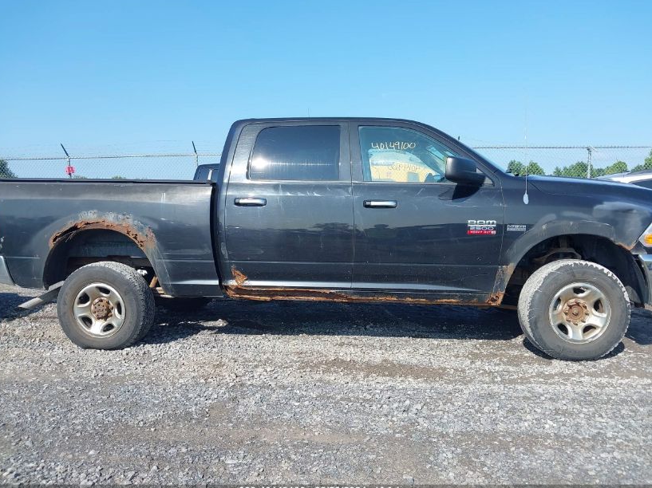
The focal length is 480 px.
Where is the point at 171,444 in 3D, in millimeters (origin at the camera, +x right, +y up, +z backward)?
(-827, -1078, -2577)

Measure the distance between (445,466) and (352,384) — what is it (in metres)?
1.09

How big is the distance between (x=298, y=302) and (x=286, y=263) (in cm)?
186

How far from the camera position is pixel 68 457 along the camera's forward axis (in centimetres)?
244

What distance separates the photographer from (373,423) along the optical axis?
280 cm

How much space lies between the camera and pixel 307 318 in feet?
16.8

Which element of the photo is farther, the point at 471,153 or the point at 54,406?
the point at 471,153

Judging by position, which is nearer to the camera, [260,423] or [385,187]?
[260,423]

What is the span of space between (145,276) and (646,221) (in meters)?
4.36

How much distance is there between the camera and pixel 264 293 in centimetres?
421

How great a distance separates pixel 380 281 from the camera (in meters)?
4.05

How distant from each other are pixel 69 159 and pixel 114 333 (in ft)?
27.2

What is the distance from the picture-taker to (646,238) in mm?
3786

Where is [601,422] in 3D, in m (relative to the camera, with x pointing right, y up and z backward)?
(1.62, -1.05, -2.80)

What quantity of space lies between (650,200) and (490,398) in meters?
2.19

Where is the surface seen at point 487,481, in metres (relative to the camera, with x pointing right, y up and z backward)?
(0.76, -1.12, -2.24)

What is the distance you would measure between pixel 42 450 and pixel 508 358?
3312mm

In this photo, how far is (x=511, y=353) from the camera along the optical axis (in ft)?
13.3

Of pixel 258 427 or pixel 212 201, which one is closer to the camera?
pixel 258 427

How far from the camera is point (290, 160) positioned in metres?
4.16

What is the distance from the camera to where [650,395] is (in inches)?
125
